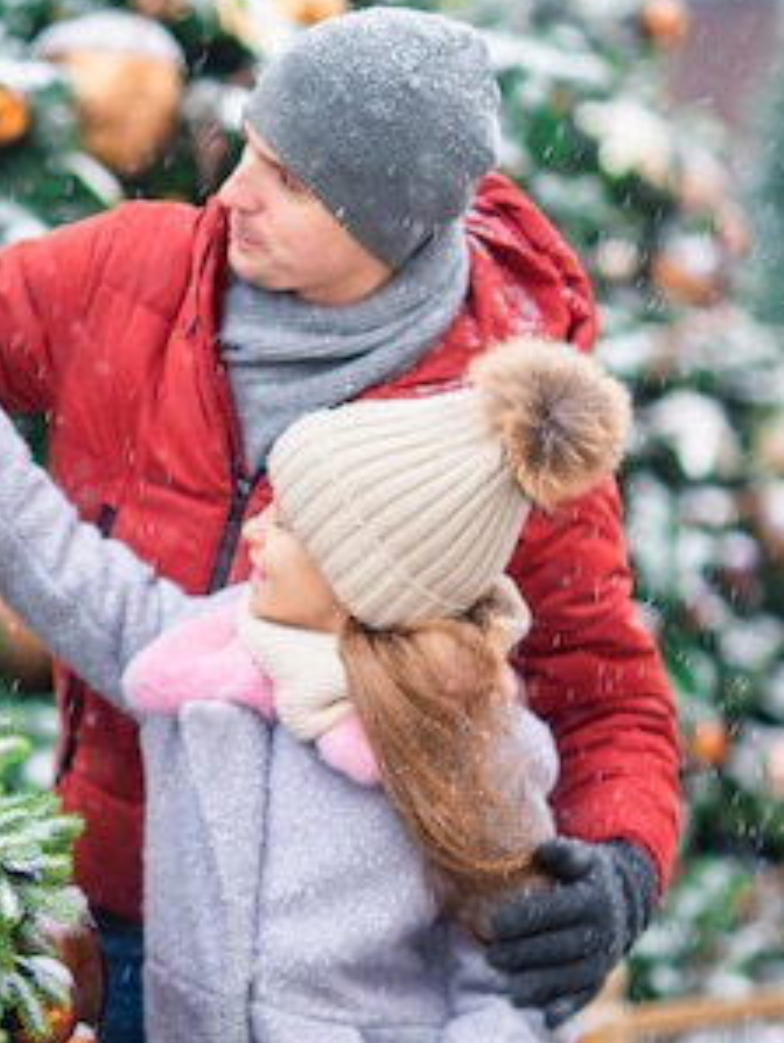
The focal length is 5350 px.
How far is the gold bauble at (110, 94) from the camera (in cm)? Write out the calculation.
Edges: (72, 18), (146, 172)
Physical size: about 17.4 cm
Size in the image = sqrt((146 - 72)^2 + (172 - 18)^2) = 171 px
Distance from the camera = focal length * physical size / size in the image = 5350 * 17.4 / 171 = 544.4 cm
